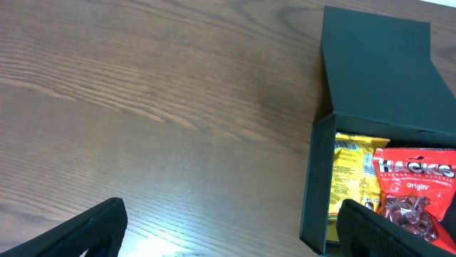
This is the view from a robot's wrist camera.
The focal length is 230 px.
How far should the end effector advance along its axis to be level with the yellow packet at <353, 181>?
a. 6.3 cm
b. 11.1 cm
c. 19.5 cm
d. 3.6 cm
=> c. 19.5 cm
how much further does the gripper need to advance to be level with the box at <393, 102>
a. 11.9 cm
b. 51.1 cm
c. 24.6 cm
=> c. 24.6 cm
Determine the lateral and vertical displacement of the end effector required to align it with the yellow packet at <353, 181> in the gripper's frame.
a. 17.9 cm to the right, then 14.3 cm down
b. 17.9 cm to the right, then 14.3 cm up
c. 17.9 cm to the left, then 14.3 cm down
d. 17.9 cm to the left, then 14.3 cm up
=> a. 17.9 cm to the right, then 14.3 cm down
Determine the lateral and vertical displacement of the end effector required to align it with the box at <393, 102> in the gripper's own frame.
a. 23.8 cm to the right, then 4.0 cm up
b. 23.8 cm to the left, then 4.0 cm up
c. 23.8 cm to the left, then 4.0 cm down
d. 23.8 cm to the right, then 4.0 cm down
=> d. 23.8 cm to the right, then 4.0 cm down
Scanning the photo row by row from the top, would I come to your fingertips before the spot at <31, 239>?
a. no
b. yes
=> b. yes
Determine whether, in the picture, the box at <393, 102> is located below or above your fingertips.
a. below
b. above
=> b. above
